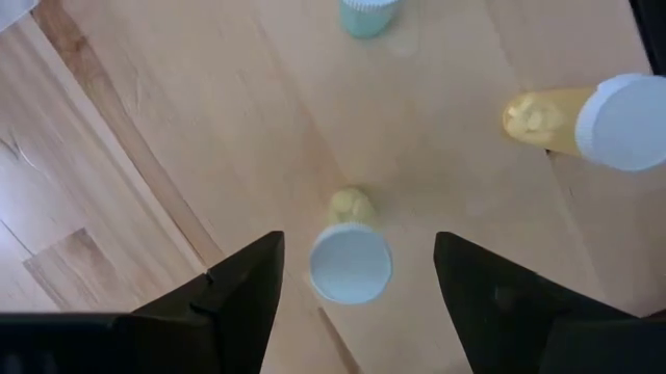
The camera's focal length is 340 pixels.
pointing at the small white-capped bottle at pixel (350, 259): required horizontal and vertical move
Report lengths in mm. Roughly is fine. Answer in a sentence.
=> 5 millimeters to the left and 1 millimeter down should do it.
